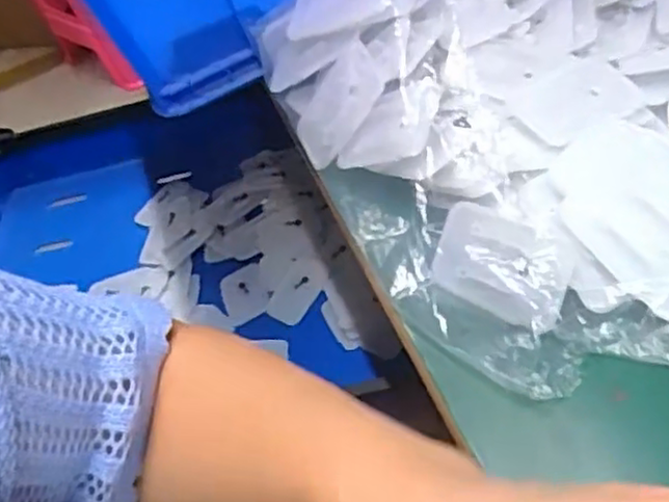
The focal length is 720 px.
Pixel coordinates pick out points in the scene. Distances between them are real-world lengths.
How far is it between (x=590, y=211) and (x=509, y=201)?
0.038 metres

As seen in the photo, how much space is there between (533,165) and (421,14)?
0.427ft

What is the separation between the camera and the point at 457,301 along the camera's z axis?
0.323 metres

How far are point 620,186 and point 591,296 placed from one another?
57 millimetres

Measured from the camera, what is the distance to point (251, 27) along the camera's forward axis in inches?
18.19

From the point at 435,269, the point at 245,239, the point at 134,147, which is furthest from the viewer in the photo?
the point at 134,147

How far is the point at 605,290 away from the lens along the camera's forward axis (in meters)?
0.285

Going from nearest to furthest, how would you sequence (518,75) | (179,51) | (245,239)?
(518,75)
(179,51)
(245,239)

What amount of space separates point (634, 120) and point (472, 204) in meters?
0.095

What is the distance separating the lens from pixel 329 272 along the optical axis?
0.736 m

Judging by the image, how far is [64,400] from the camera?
10.28 inches

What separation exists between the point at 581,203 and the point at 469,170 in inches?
2.30

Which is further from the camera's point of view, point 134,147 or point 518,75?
point 134,147

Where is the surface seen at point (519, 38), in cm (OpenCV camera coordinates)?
(10.5, -12.1, 39.3)

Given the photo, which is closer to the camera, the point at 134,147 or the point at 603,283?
the point at 603,283

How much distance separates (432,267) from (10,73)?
8.338 ft

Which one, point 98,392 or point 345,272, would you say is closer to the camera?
point 98,392

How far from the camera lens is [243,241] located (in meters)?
0.812

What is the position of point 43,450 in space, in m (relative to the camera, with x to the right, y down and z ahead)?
(-0.091, 0.063, 0.255)

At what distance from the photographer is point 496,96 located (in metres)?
0.369

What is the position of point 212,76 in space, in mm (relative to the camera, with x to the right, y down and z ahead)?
(-77, -114, 482)

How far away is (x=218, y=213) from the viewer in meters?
0.848

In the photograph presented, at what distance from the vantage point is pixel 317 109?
422 millimetres
